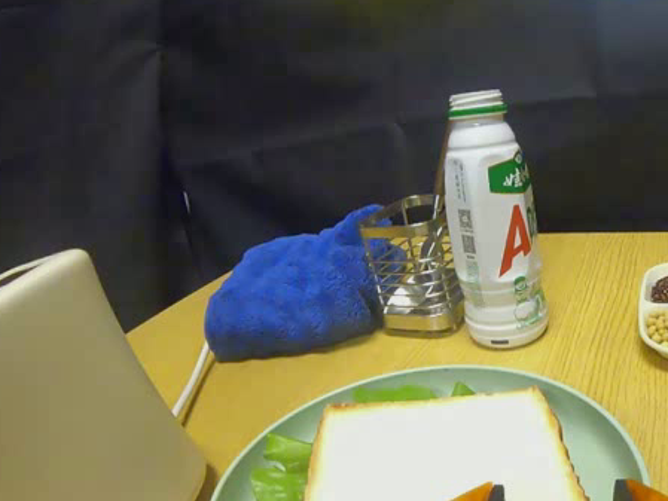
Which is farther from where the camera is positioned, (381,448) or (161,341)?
(161,341)

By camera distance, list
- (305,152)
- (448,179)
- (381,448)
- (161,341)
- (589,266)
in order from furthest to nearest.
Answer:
(305,152), (161,341), (589,266), (448,179), (381,448)

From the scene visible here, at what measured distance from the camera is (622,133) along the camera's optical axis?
509 mm

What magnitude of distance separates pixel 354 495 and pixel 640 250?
442 millimetres

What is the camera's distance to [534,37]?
54.3 cm

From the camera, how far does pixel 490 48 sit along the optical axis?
0.585m

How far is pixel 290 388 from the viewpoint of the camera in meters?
0.372

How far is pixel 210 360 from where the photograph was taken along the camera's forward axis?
46.0 centimetres

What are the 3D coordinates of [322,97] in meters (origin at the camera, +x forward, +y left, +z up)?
(0.780, 0.040, 0.283)

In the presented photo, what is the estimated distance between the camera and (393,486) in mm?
163

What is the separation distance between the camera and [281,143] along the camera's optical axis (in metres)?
0.862

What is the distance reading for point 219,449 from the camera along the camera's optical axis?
0.313 meters

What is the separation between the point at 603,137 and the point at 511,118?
12.7 centimetres

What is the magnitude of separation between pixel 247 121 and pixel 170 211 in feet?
1.134

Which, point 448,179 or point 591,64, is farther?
point 591,64

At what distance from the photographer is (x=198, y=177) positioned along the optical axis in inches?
40.93

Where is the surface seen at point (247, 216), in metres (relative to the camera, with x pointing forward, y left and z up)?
(0.982, 0.180, 0.079)

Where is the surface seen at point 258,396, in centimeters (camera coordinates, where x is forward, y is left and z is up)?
(37.2, 6.8, -12.5)

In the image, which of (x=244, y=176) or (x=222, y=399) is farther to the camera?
(x=244, y=176)

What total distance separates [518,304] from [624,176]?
1.099 ft

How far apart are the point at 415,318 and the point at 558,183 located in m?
0.331

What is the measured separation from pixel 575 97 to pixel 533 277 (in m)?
0.350

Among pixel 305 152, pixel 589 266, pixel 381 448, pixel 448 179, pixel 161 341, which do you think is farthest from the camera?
pixel 305 152
